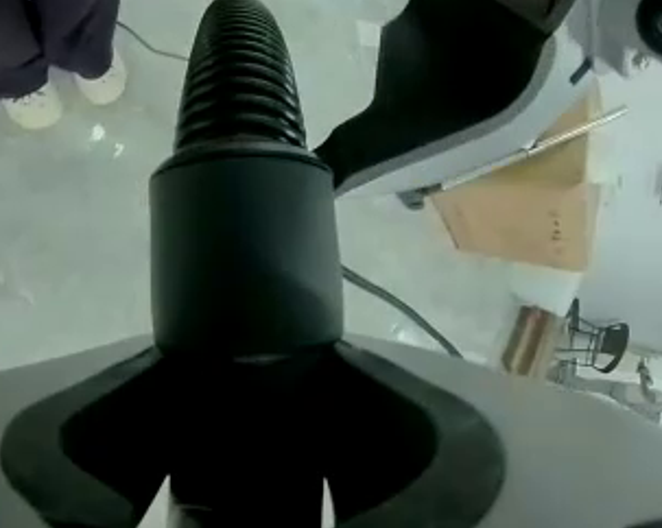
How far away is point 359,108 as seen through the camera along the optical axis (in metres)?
1.19

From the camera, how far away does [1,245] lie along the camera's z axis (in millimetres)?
515

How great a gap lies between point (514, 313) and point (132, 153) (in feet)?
10.72

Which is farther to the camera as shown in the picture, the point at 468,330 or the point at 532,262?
the point at 468,330

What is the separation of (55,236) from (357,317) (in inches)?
43.87

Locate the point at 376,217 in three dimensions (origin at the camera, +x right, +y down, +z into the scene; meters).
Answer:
(0.190, -0.187, 1.371)

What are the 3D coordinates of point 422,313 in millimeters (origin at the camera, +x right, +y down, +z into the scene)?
(478, 262, 1806)

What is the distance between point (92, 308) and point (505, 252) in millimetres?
1594

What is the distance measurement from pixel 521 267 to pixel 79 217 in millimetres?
2683

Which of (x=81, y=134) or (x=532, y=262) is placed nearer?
(x=81, y=134)

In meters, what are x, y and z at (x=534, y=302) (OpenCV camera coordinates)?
(1.469, 0.330, 2.383)

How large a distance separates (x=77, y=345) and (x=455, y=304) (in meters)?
1.97

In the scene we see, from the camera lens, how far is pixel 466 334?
2.33m

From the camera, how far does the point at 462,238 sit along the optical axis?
63.07 inches

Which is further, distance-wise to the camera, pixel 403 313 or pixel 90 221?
pixel 403 313

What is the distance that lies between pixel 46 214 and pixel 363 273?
1117 mm

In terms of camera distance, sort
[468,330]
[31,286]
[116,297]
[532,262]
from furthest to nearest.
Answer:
1. [468,330]
2. [532,262]
3. [116,297]
4. [31,286]

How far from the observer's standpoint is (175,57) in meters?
0.70

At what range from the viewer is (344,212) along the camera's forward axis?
1229mm

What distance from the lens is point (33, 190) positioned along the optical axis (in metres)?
0.54

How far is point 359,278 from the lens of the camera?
4.446ft

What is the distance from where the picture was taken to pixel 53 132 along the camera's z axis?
0.54 m

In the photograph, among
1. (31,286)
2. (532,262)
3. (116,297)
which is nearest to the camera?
(31,286)
